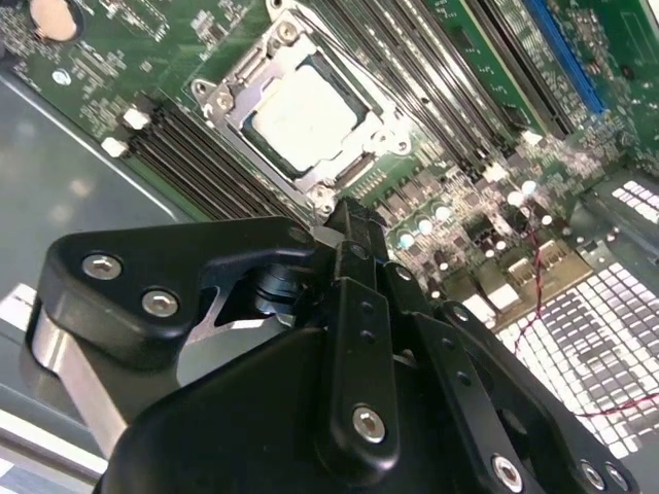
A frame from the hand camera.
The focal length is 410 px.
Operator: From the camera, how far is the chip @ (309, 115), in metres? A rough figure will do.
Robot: around 0.21 m
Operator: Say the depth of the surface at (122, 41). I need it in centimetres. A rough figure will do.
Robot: around 20 cm
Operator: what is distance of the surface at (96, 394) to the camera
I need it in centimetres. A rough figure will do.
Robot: around 6 cm
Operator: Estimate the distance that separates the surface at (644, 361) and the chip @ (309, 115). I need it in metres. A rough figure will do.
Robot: around 0.19 m
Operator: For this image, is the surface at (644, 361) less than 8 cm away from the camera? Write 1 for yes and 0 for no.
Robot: 0
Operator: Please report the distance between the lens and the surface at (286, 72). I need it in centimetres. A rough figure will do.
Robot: around 20 cm
